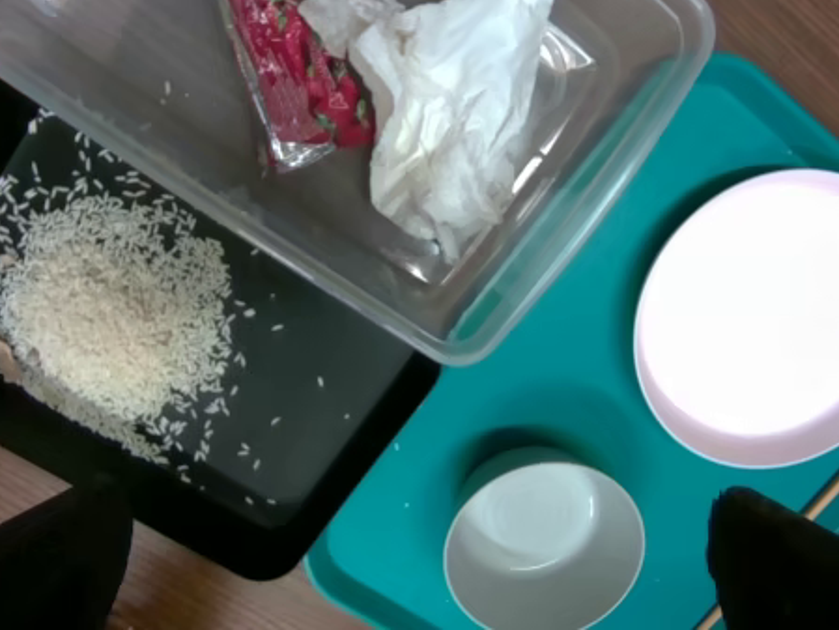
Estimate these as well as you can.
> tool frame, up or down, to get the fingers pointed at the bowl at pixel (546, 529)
Down.
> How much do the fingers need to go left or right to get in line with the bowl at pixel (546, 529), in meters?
Right: 0.083 m.
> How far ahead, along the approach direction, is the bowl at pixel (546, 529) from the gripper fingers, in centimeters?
22.5 cm.
